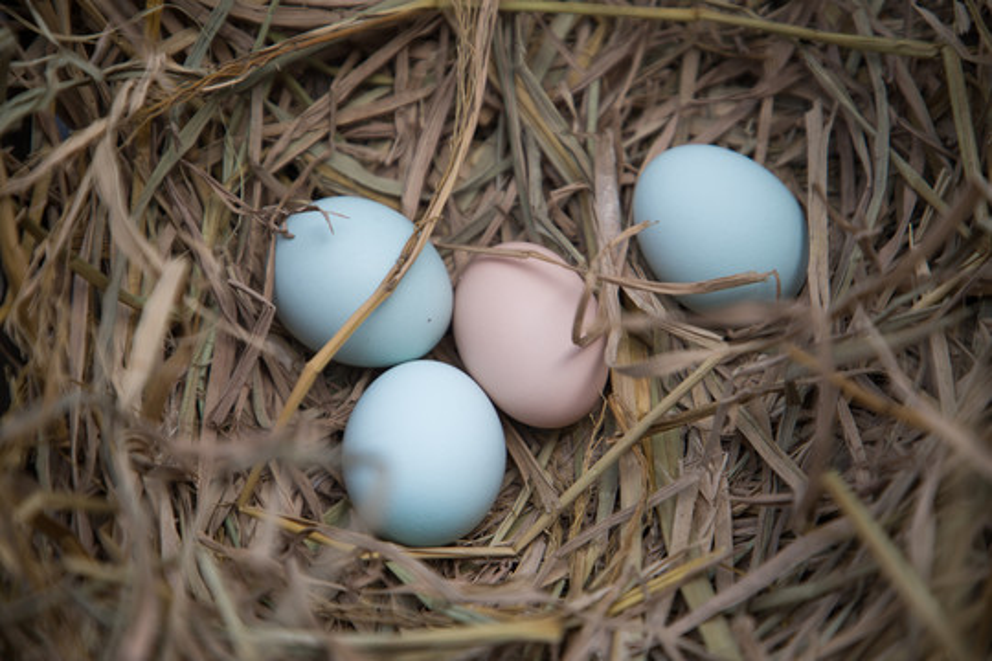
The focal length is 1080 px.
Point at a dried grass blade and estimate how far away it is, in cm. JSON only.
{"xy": [460, 636], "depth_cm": 24.5}
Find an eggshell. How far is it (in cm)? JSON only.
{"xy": [528, 336], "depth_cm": 30.2}
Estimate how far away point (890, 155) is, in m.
0.316
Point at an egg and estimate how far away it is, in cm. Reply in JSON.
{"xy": [423, 454], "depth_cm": 28.6}
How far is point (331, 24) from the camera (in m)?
0.313
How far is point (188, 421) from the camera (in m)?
0.299
